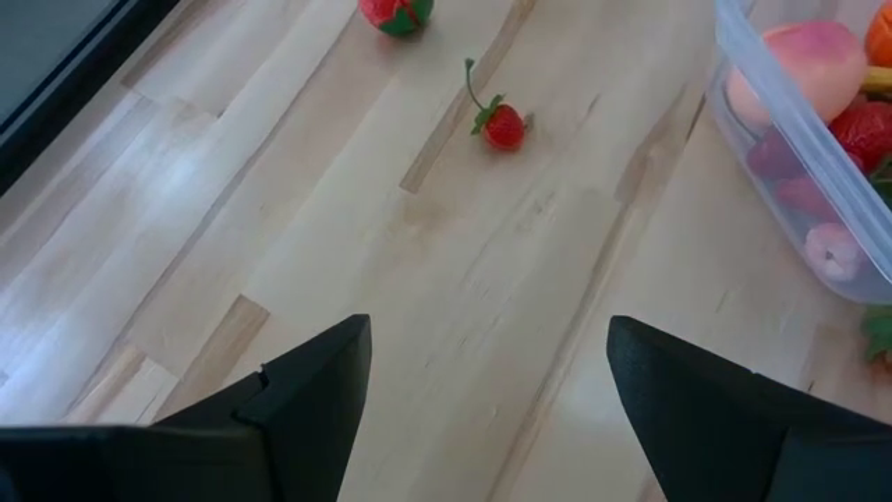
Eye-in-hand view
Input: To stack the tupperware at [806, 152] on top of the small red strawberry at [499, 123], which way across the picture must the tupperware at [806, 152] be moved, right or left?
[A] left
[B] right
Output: [A] left
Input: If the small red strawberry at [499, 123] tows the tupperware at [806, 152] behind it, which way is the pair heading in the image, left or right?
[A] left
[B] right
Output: [A] left
